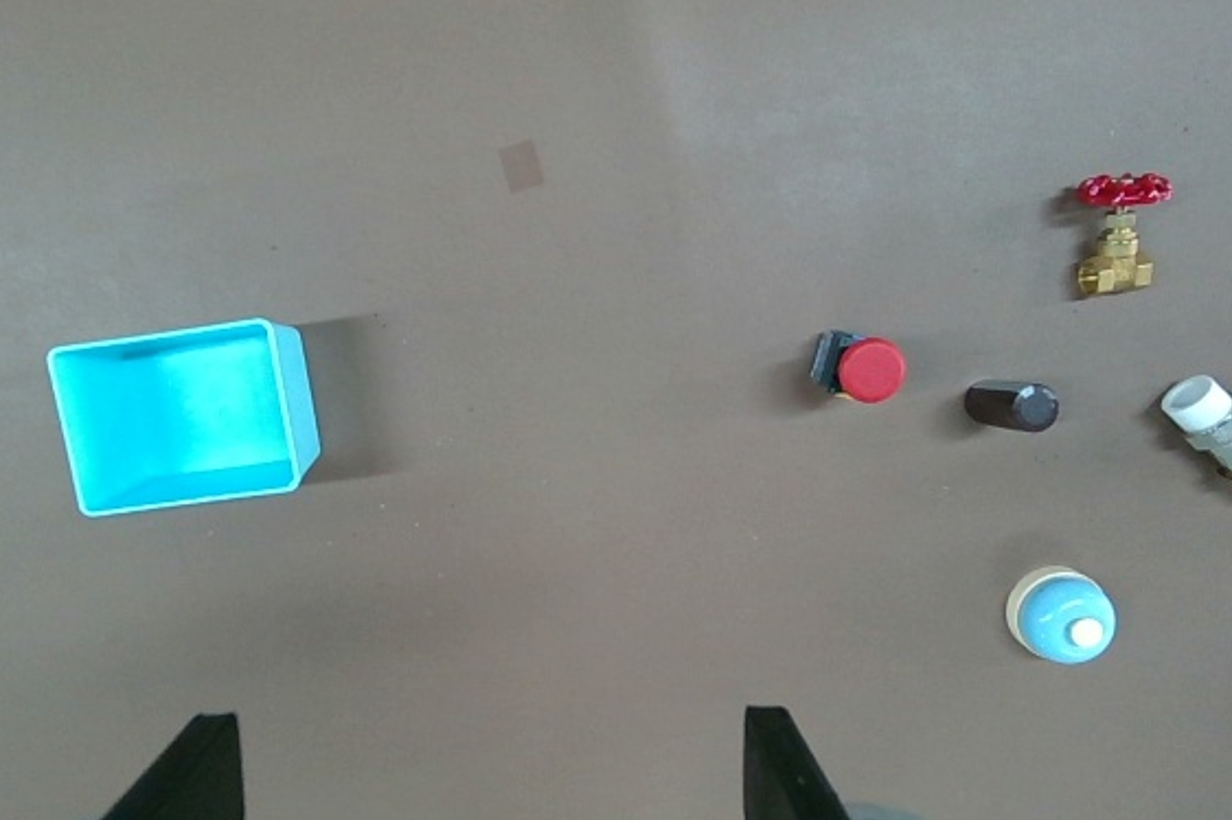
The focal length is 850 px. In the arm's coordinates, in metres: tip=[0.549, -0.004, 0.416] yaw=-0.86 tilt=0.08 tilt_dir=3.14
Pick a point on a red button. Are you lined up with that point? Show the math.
Red button: pixel (873, 367)
Where the gripper would land: (566, 409)
Error right in the picture ≈ 0.184 m
Error up in the picture ≈ 0.034 m
Picture right, in the arm's axes = (cos(yaw), sin(yaw)) = (cos(-0.86), sin(-0.86)) = (0.652, -0.758)
Picture up, in the arm's axes = (-sin(yaw), cos(yaw)) = (0.758, 0.652)
Move = error right × picture right + error up × picture up = 0.184 × (0.652, -0.758) + 0.034 × (0.758, 0.652) = (0.146, -0.117) m
Target = tip + move = (0.549, -0.004) + (0.146, -0.117) = (0.695, -0.121) m
Length of the move = √(0.146² + (-0.117)²) = 0.187 m
Lined up (within 0.02 m)? 0.187 ≥ 0.02, so no
